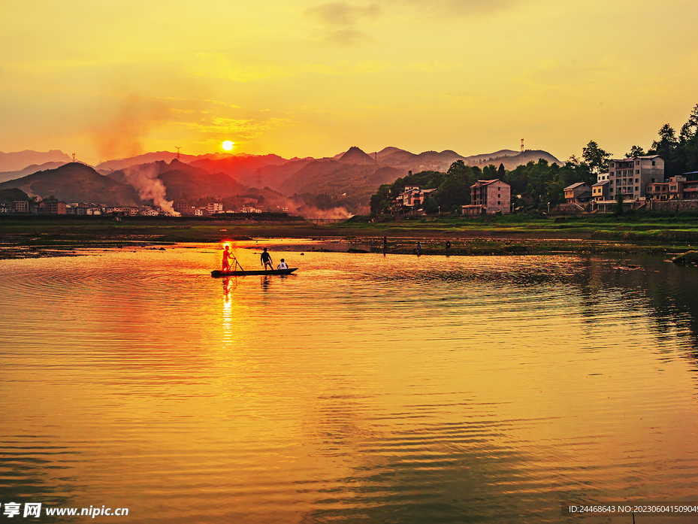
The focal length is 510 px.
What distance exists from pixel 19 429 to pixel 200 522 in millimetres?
5407

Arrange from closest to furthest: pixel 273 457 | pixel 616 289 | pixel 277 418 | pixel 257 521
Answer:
pixel 257 521, pixel 273 457, pixel 277 418, pixel 616 289

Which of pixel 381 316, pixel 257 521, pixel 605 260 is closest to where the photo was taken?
pixel 257 521

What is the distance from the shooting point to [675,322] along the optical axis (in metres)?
22.5

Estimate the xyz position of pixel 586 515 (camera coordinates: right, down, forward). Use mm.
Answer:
(3618, 3860, 7764)

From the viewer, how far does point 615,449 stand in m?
9.79

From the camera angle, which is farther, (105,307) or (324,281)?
(324,281)

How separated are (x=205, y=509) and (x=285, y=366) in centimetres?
744

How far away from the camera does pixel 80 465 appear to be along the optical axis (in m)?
8.95

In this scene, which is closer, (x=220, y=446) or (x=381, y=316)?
(x=220, y=446)

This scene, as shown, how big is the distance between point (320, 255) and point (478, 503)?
54674 millimetres

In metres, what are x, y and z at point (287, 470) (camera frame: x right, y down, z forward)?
(-1.07, 3.62, 8.92)

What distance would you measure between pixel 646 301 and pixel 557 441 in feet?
70.8

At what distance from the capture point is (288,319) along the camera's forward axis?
22389mm

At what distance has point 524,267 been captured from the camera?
151 feet

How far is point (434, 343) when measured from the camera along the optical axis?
59.6ft

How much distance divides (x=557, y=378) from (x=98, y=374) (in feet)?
41.9

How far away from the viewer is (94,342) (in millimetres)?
17943

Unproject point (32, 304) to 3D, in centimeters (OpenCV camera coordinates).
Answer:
(-1557, 208, 2539)

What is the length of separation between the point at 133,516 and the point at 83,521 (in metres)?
0.72

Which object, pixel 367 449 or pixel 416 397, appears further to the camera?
pixel 416 397

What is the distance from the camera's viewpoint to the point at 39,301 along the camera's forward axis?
26.2 metres

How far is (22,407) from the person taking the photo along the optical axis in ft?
38.1
